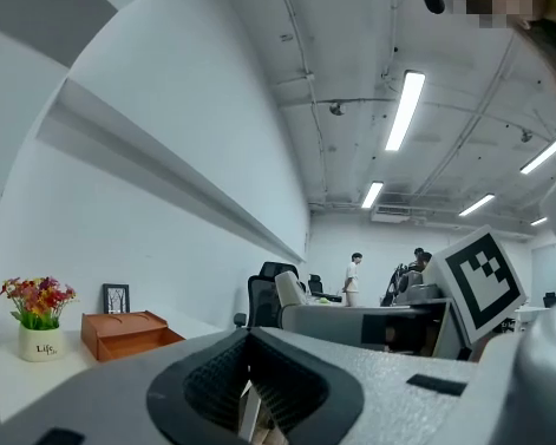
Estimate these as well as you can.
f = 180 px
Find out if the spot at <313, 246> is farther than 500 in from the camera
No
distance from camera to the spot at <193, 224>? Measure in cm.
98.3
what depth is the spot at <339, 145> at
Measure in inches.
115.3
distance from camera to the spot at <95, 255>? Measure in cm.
44.0
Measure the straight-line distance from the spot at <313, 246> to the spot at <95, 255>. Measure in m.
4.779
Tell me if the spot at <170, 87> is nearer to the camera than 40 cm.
No
